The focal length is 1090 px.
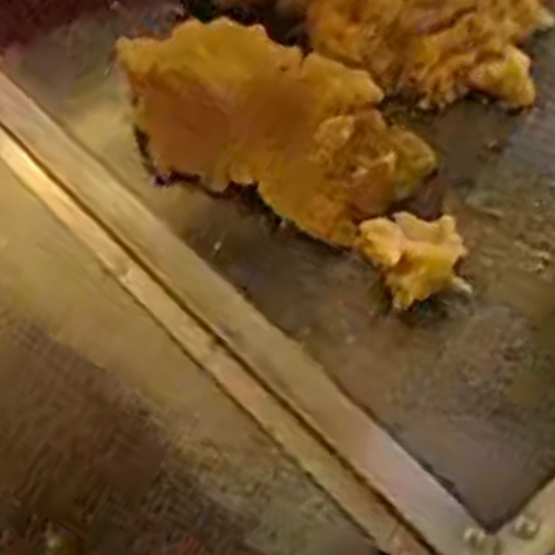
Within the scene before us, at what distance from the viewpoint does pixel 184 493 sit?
48.1cm

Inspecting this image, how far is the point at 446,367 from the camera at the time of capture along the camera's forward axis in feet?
1.632

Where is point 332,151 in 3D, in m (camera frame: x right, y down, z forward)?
(0.028, -0.064, 0.550)

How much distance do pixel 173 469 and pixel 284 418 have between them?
0.180 feet

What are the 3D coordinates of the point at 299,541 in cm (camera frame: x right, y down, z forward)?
(0.9, 11.2, 46.6)

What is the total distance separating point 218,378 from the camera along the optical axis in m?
0.505

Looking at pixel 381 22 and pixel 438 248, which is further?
pixel 381 22

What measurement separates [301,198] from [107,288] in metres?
0.107

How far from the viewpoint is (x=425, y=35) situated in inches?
23.40

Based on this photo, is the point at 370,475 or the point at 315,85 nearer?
the point at 370,475

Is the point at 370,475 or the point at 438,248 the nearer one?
the point at 370,475

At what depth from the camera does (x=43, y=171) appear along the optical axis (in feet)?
1.915

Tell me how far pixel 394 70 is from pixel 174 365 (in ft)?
0.689

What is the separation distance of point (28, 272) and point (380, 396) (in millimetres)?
191

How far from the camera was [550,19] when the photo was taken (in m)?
0.622

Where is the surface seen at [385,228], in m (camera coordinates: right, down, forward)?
(0.052, -0.024, 0.528)

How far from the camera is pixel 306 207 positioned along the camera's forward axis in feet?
1.793

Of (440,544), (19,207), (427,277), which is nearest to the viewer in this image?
(440,544)

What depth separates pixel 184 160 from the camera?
567 mm

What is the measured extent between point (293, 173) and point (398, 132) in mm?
60

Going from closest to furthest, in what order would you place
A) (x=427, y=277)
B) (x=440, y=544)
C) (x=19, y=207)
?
(x=440, y=544) < (x=427, y=277) < (x=19, y=207)

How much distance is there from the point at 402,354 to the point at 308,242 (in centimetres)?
7.7

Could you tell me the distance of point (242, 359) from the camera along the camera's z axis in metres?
0.508
